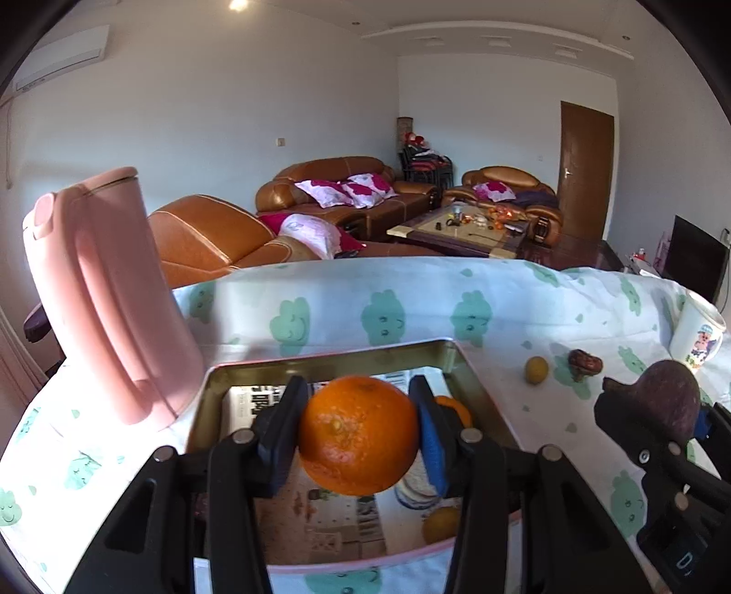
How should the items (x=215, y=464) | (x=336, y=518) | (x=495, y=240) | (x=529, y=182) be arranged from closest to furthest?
(x=215, y=464)
(x=336, y=518)
(x=495, y=240)
(x=529, y=182)

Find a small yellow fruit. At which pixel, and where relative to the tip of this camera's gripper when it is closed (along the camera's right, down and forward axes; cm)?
(536,369), offset (16.8, 1.9, 8.9)

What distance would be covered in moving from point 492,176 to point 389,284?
12.815ft

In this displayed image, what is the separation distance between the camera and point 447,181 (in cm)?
375.3

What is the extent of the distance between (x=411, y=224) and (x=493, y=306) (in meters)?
1.633

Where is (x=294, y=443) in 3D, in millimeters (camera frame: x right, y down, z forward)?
(-23, 47, 91)

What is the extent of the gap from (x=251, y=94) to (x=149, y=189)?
1.281 meters

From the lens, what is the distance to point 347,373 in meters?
0.228

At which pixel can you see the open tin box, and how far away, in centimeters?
(329, 361), 21.6 centimeters

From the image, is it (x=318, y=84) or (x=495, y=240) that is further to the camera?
(x=318, y=84)

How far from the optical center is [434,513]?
0.414 feet

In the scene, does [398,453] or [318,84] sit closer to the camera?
[398,453]

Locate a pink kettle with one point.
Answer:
(108, 297)

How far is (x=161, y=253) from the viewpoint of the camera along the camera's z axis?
1.146m

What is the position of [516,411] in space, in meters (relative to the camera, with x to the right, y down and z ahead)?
(0.137, 0.086, 0.202)

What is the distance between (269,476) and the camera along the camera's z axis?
0.214ft

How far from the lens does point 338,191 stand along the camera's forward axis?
7.504 feet

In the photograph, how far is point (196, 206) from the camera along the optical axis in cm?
101.5

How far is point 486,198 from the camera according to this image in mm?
2998

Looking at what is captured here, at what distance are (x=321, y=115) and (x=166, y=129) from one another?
5.897 ft
